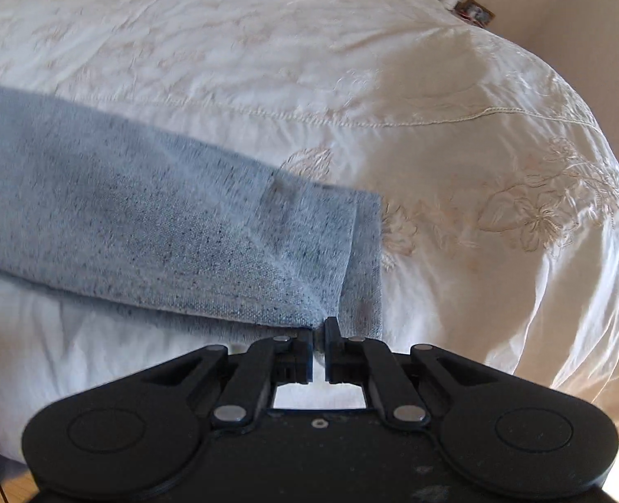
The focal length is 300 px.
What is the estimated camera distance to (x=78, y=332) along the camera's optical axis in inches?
5.85

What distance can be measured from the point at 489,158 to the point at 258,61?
284 mm

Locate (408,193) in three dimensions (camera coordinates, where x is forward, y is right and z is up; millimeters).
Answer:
(257, 87, 51)

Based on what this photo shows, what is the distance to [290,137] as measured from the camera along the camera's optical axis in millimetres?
266

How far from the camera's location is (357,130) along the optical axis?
29.1cm

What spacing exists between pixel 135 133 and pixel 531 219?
0.333 meters

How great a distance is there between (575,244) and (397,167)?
17.9cm

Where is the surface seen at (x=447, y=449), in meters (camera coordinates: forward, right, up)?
(0.042, 0.024, -0.036)

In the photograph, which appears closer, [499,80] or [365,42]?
[499,80]

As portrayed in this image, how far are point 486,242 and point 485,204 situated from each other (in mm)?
35

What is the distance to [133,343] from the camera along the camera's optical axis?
0.159m

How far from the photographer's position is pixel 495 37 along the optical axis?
1.224 ft

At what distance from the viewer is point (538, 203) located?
0.652ft

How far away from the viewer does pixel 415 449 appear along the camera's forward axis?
0.045 meters

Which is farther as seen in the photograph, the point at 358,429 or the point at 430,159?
the point at 430,159

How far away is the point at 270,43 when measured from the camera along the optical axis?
1.140 ft

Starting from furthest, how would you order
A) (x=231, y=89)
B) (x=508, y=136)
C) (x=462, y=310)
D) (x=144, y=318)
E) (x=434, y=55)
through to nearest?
(x=434, y=55) > (x=231, y=89) > (x=508, y=136) > (x=462, y=310) > (x=144, y=318)

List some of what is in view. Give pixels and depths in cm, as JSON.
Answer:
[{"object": "bedspread", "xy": [436, 146], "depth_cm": 27.8}]
